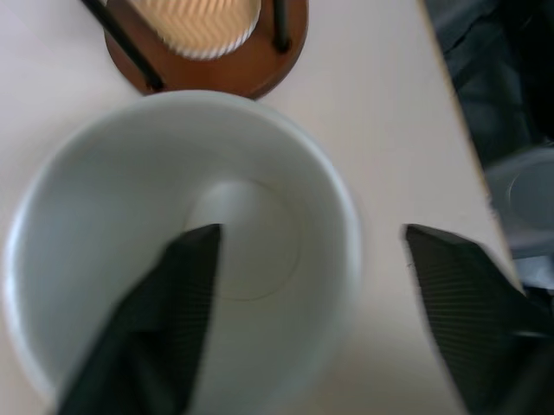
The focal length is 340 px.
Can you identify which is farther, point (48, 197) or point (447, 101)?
point (447, 101)

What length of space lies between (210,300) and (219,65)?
0.123 metres

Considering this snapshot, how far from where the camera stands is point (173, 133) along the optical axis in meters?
0.100

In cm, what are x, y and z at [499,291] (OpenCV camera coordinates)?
(4.3, 1.6, 6.5)

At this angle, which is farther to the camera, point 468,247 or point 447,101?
point 447,101

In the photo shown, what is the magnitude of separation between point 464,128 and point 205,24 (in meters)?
0.130

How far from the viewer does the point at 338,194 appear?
0.080m

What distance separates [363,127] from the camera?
16.4cm

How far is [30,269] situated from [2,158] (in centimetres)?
13.1

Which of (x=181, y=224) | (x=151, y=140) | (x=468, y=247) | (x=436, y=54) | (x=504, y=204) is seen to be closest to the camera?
(x=468, y=247)

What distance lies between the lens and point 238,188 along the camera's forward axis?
15.2 cm

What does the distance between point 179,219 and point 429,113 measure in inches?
4.97

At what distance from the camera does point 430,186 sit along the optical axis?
0.516 feet

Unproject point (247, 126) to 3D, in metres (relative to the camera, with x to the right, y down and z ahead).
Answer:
(-0.008, -0.023, 0.096)

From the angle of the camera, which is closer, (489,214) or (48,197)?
(48,197)

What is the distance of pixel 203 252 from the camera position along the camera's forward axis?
8.7cm

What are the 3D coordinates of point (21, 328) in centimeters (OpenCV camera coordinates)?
(-5.9, 2.7, 7.8)

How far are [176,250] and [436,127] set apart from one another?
0.138 m

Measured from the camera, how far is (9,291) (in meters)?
0.078

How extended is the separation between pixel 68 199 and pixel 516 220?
1.079ft

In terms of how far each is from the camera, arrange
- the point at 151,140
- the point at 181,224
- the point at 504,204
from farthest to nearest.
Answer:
the point at 504,204, the point at 181,224, the point at 151,140

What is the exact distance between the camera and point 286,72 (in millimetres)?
168

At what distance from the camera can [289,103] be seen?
0.169 meters
